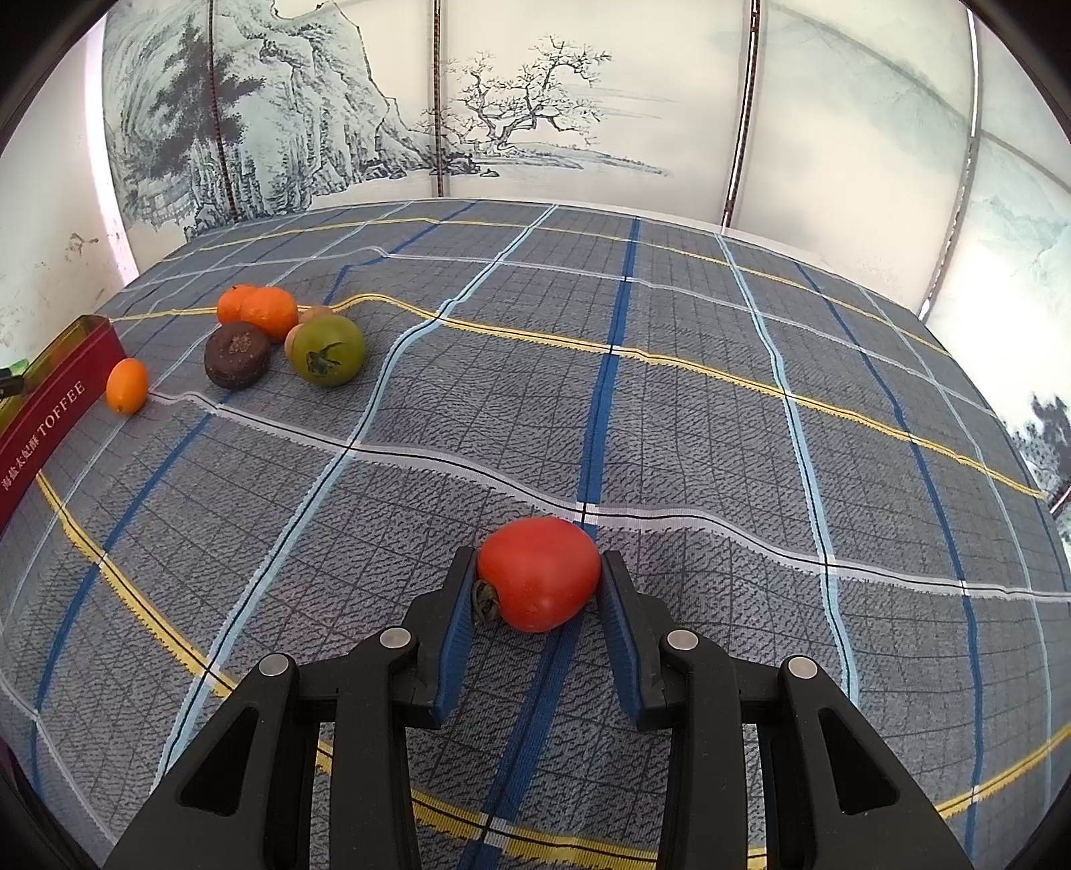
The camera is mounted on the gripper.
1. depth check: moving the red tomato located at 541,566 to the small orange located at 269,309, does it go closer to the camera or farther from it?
farther
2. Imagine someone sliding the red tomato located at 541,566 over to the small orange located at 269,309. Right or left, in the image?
left
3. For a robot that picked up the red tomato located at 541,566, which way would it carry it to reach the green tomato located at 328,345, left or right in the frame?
left
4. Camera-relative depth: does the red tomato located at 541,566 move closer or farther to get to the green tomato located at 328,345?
farther
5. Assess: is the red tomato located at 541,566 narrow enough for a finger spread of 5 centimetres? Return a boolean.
true
